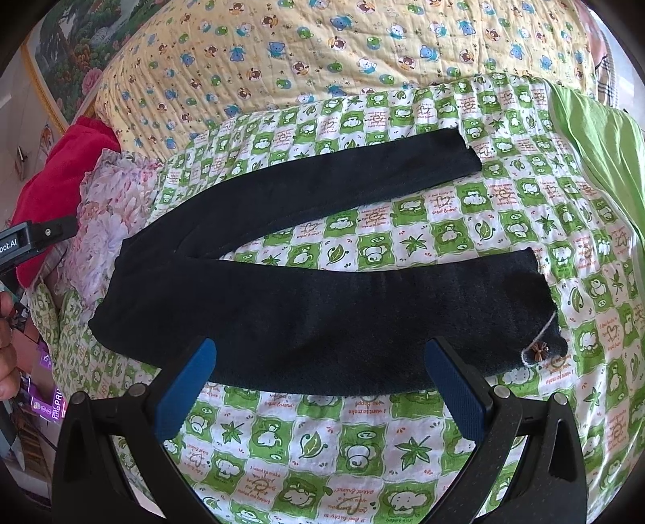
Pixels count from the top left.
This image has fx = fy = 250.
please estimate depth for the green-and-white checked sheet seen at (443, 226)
24 centimetres.

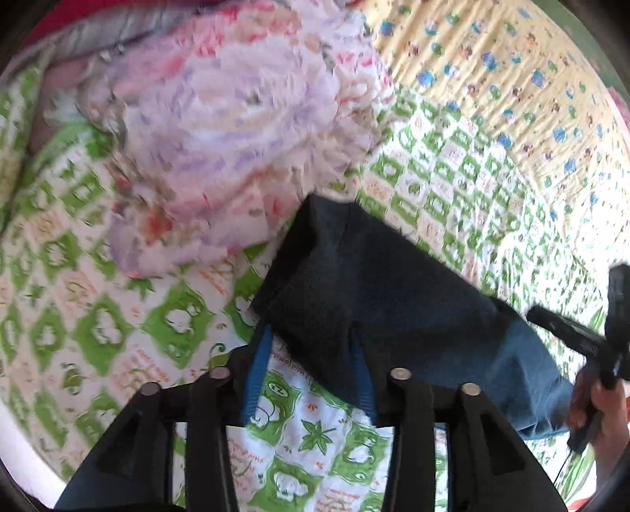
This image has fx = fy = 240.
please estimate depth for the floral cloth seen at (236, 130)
16 centimetres.

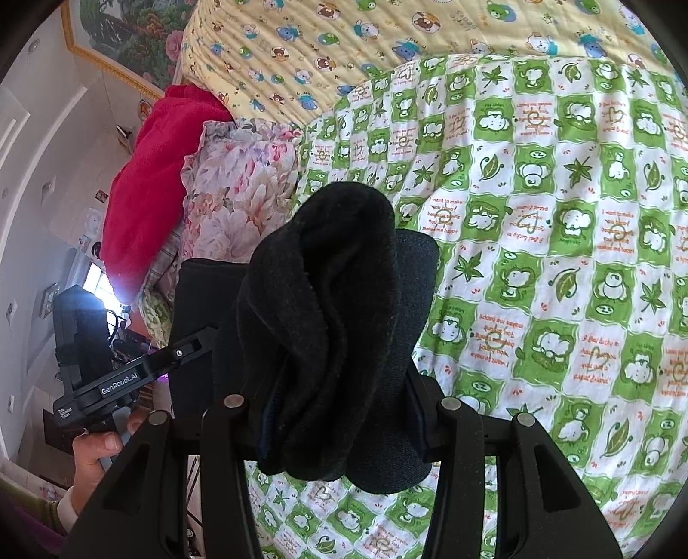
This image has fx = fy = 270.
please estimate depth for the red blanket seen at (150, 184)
42 centimetres.

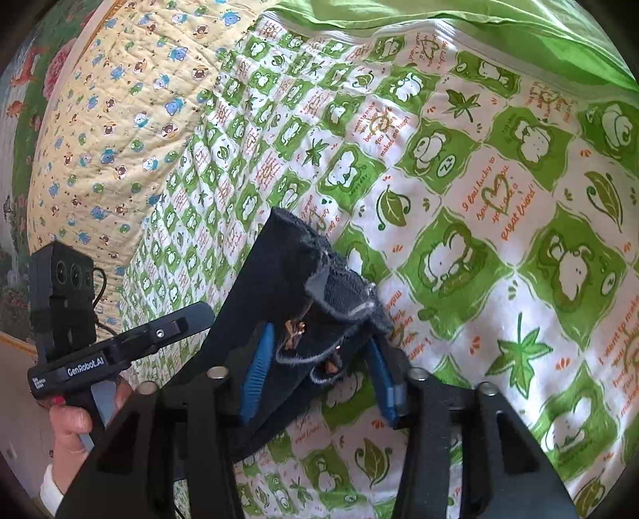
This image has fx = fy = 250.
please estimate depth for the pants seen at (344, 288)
11 centimetres.

